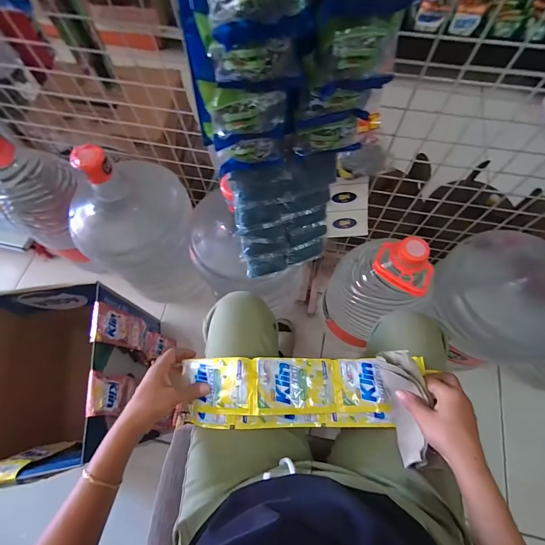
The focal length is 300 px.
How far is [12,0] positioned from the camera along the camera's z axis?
0.302 metres

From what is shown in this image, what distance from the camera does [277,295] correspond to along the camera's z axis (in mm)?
773

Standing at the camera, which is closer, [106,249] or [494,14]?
[106,249]

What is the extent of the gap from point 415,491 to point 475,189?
54.0cm

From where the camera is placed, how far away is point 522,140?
48.0cm

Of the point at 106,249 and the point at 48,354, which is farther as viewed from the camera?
the point at 48,354

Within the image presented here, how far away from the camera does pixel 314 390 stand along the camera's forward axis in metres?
0.442

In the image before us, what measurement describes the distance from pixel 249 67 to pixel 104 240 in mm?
576

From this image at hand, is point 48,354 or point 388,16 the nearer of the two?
point 388,16

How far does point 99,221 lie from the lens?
2.195 ft

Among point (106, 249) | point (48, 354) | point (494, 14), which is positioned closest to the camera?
point (106, 249)

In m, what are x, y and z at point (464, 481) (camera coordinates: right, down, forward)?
(0.211, 0.230, 0.332)

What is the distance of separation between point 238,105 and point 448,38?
28.8 centimetres

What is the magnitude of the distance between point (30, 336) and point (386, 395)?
0.808 meters

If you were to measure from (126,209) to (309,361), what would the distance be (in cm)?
50.9

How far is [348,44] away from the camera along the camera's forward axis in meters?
0.271

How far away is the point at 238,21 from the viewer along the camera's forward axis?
0.751 feet

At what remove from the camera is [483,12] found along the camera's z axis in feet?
3.796

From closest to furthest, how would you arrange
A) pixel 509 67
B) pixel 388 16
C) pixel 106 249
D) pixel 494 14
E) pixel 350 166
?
1. pixel 388 16
2. pixel 509 67
3. pixel 350 166
4. pixel 106 249
5. pixel 494 14

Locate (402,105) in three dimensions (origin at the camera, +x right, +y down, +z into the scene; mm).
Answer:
(199, -254, 458)

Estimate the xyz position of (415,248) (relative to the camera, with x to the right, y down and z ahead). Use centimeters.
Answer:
(24.8, -4.2, 52.1)

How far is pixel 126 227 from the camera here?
68.7 centimetres

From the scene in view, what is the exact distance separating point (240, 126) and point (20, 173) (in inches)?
31.74
